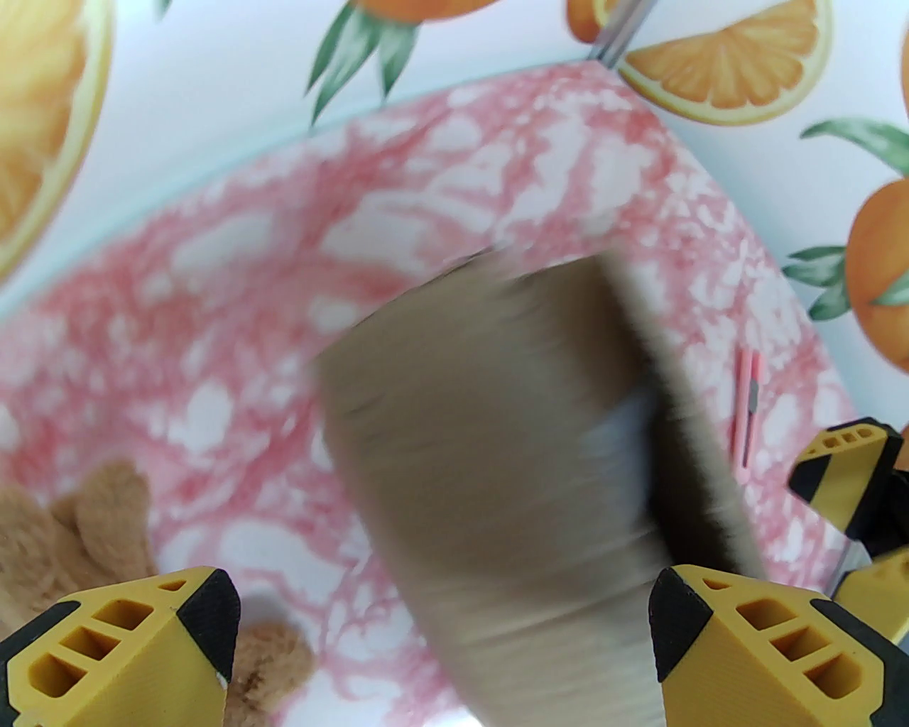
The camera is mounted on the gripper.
Query: Which side edge of the image is the brown teddy bear close to, left or right? Answer in JSON.
Result: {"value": "left"}
Query: To centre the brown teddy bear in a zoomed-in view, which direction should the image itself be dragged, right or left? Answer in JSON.
Result: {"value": "right"}
